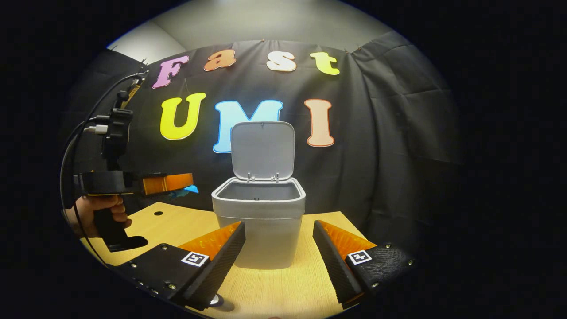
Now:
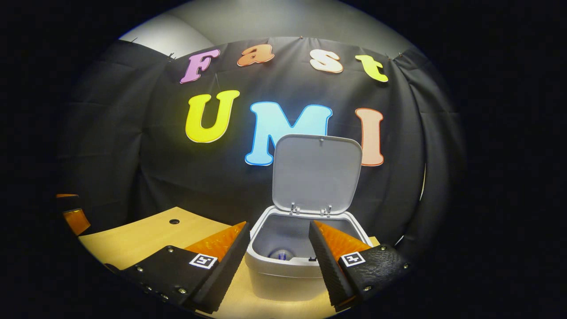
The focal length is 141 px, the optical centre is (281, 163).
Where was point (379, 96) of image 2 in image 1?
[329, 88]
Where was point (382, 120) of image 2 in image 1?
[330, 108]
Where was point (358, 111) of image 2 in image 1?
[306, 102]
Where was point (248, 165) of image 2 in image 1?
[216, 153]
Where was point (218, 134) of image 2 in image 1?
[189, 131]
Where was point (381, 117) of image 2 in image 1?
[329, 105]
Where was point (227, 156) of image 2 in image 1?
[198, 148]
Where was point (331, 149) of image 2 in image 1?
[270, 130]
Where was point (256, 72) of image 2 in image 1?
[220, 75]
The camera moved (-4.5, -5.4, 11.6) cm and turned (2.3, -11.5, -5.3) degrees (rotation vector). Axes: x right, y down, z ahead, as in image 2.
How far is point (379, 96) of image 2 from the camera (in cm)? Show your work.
Same point in image 1: (329, 88)
Lens distortion: too large to triangulate
Depth ≈ 50.7 cm
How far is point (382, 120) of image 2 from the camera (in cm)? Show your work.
Same point in image 1: (330, 108)
Lens distortion: too large to triangulate
Depth ≈ 51.4 cm
